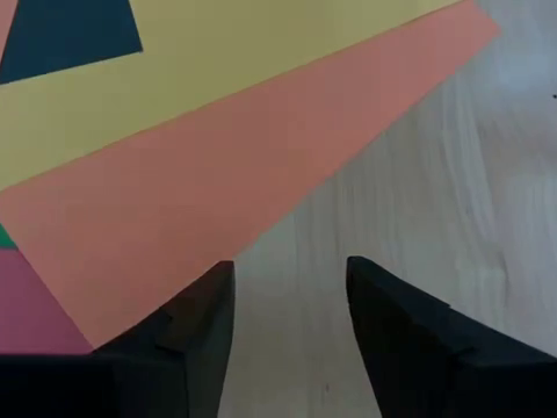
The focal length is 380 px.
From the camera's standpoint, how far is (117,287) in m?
0.13

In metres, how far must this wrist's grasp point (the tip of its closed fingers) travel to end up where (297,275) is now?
0.04

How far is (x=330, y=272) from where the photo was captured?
14.9 centimetres

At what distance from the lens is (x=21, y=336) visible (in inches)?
4.91

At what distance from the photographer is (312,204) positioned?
0.510 ft

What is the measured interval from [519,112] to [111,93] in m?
0.18

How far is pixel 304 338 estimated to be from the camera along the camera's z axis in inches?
5.56

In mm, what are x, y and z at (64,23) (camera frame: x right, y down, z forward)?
(-94, -81, 158)

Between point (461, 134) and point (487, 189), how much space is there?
2.7cm

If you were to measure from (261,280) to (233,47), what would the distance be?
4.10 inches

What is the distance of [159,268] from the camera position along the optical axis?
5.46 inches

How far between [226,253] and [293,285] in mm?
28

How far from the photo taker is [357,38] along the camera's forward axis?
0.18 meters

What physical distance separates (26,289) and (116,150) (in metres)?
0.06

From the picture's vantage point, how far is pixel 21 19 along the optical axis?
0.15 m

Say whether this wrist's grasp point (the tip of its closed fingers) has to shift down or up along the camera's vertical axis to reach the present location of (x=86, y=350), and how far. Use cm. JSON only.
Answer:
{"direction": "down", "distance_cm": 3.1}

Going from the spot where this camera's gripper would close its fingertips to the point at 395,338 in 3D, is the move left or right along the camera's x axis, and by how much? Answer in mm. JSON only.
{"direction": "right", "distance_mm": 20}

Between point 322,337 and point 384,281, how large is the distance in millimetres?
63

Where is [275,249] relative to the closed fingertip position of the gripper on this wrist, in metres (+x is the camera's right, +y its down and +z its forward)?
(-0.004, -0.003, 0.039)

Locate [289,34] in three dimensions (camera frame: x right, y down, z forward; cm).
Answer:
(0.5, -8.1, 17.5)

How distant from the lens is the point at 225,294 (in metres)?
0.08

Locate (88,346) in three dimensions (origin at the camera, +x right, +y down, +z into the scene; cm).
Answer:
(-6.7, 4.9, 12.7)
